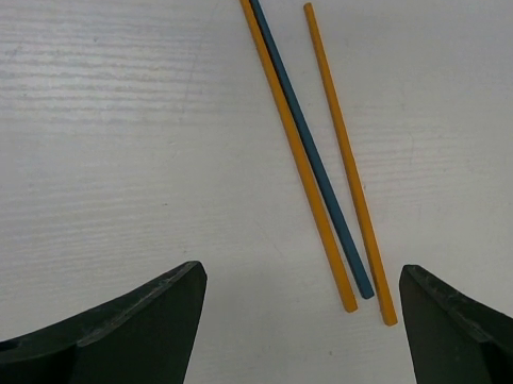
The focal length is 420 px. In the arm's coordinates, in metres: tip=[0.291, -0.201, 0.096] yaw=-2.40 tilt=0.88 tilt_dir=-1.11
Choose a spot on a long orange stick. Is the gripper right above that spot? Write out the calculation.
Long orange stick: at (389, 313)
Where the gripper would land: (259, 248)
Offset right in the picture: about 0.076 m
Offset up in the picture: about -0.041 m
Picture right, in the arm's axes = (cos(yaw), sin(yaw)) = (cos(-2.40), sin(-2.40)) = (-0.737, -0.675)
Picture up, in the arm's axes = (-sin(yaw), cos(yaw)) = (0.675, -0.737)
Move = offset right * picture right + offset up * picture up = 0.076 * (-0.737, -0.675) + (-0.041) * (0.675, -0.737) = (-0.084, -0.021) m
Target = tip + move = (0.291, -0.201) + (-0.084, -0.021) = (0.207, -0.222) m
Distance to move = sqrt((-0.084)^2 + (-0.021)^2) = 0.087 m
Lined up (within 0.02 m)? 0.087 >= 0.02, so no
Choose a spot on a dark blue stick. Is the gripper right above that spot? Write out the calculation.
Dark blue stick: at (353, 257)
Where the gripper would land: (259, 248)
Offset right in the picture: about 0.053 m
Offset up in the picture: about -0.007 m
Picture right, in the arm's axes = (cos(yaw), sin(yaw)) = (cos(-2.40), sin(-2.40)) = (-0.737, -0.675)
Picture up, in the arm's axes = (-sin(yaw), cos(yaw)) = (0.675, -0.737)
Move = offset right * picture right + offset up * picture up = 0.053 * (-0.737, -0.675) + (-0.007) * (0.675, -0.737) = (-0.044, -0.031) m
Target = tip + move = (0.291, -0.201) + (-0.044, -0.031) = (0.247, -0.232) m
Distance to move = sqrt((-0.044)^2 + (-0.031)^2) = 0.054 m
Lined up (within 0.02 m)? 0.054 >= 0.02, so no
